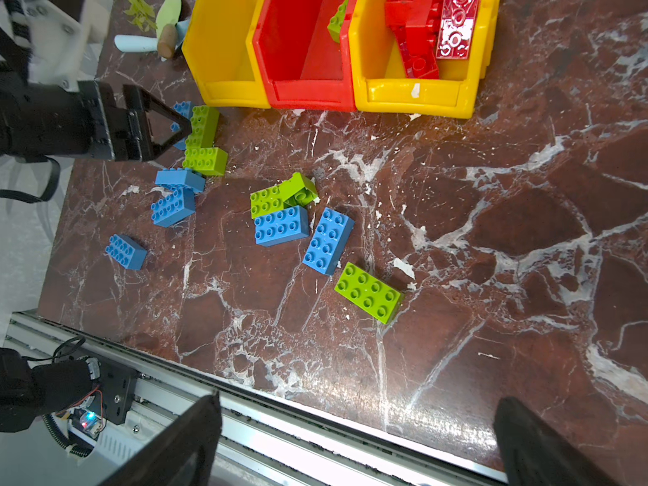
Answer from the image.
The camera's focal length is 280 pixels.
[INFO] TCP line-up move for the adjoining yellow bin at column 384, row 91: right: 3 cm and up: 9 cm
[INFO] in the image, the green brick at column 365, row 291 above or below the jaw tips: above
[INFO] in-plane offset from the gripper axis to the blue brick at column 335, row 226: left: 2 cm and down: 3 cm
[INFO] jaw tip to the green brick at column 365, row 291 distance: 18 cm
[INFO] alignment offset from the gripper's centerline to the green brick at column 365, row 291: right: 1 cm and down: 7 cm
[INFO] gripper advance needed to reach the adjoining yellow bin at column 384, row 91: 26 cm
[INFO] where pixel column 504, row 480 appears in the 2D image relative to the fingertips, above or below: below
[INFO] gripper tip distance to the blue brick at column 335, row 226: 22 cm
